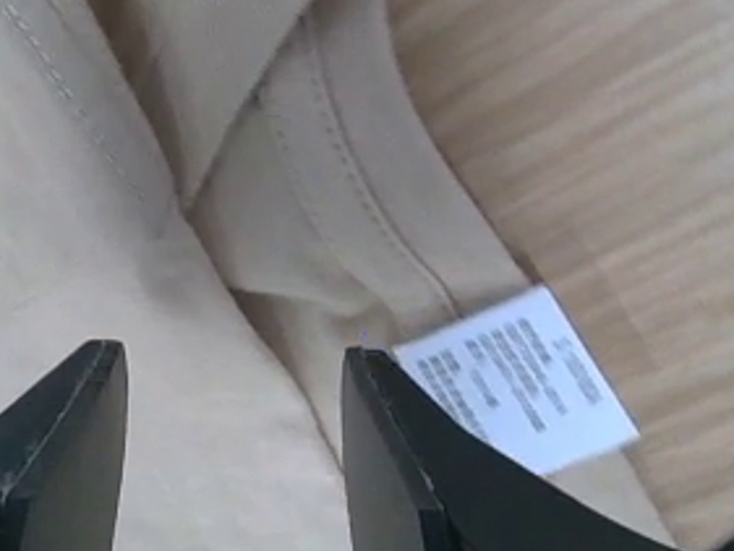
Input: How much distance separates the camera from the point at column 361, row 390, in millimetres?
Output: It's about 130 mm away.
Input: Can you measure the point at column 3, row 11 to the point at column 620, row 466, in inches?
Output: Roughly 5.1 in in a straight line.
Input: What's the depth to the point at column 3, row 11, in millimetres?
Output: Looks like 156 mm.
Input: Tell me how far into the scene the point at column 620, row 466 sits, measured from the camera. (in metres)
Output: Depth: 0.186 m.
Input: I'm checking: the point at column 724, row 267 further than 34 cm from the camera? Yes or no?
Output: No.
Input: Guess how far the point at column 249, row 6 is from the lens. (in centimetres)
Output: Roughly 15.7 cm from the viewpoint.
